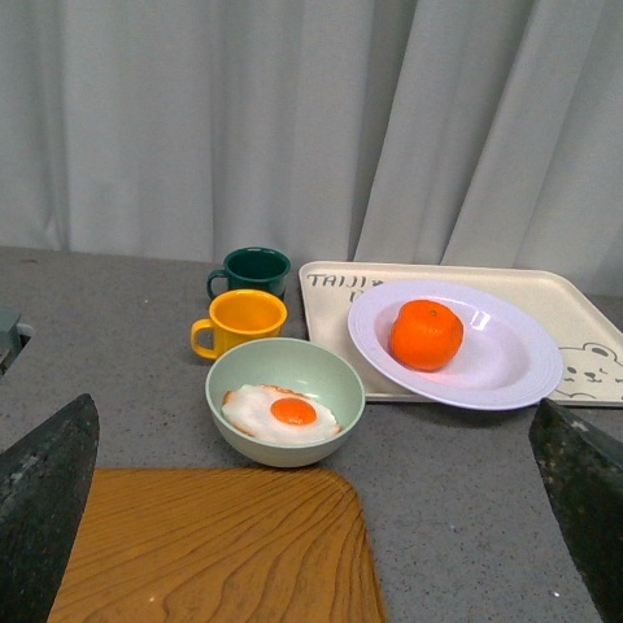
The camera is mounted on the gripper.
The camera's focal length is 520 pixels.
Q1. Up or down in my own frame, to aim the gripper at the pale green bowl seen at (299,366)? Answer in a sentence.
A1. To aim directly at the pale green bowl seen at (299,366), the end effector must shift, in its own frame, down.

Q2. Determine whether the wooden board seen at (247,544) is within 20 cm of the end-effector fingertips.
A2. No

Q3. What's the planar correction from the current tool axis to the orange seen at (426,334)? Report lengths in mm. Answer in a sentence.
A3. Aligning the claw with the orange seen at (426,334) in the tool frame takes 155 mm to the right and 207 mm down.

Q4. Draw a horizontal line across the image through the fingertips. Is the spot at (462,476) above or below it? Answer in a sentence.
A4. The spot at (462,476) appears below the fingertips in the image.

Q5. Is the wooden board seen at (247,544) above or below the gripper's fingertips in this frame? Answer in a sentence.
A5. In the frame, the wooden board seen at (247,544) is below the gripper's fingertips.

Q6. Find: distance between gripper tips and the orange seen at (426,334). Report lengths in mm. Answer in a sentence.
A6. The straight-line distance between the gripper tips and the orange seen at (426,334) is 448 mm.

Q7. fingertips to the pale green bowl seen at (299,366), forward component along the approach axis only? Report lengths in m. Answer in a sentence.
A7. Counting only the direction the gripper points, the pale green bowl seen at (299,366) is ahead of the jaw tips by 0.327 m.

